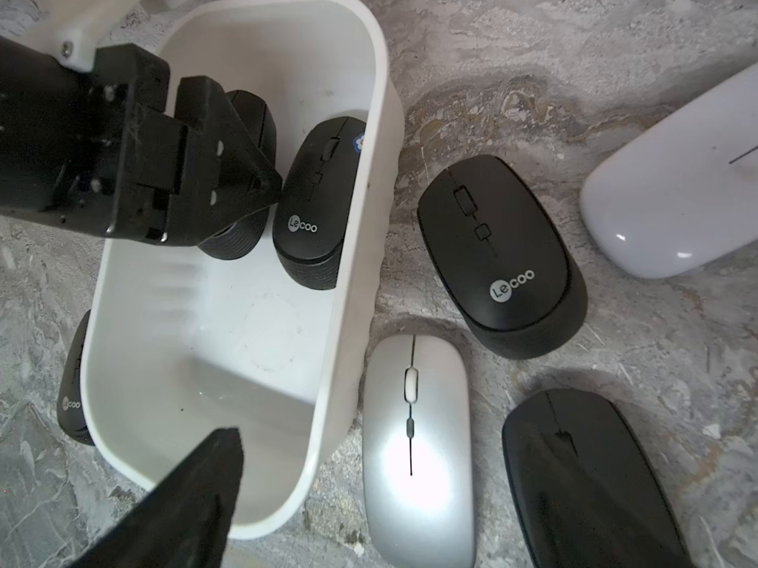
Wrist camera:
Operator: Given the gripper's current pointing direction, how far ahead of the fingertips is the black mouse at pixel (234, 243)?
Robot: 14.1 cm
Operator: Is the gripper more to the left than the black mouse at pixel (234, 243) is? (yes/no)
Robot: no
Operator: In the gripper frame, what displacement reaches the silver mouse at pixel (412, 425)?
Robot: right: 1.4 cm; down: 6.9 cm; forward: 6.0 cm
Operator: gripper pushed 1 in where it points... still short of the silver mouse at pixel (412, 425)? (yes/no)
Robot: yes
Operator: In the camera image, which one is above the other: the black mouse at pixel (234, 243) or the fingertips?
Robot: the black mouse at pixel (234, 243)
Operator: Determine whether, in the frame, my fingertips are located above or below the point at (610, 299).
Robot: below
